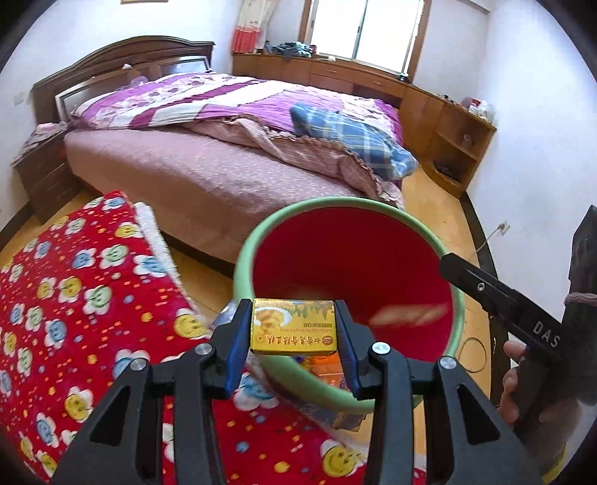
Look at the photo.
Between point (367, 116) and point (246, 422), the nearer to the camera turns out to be point (246, 422).
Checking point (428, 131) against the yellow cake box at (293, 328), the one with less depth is the yellow cake box at (293, 328).
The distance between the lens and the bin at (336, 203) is 28 centimeters.
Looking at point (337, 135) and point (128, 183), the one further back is point (128, 183).
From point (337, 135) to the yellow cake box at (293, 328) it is 51 centimeters.
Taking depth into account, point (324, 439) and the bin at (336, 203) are 25 centimeters apart.
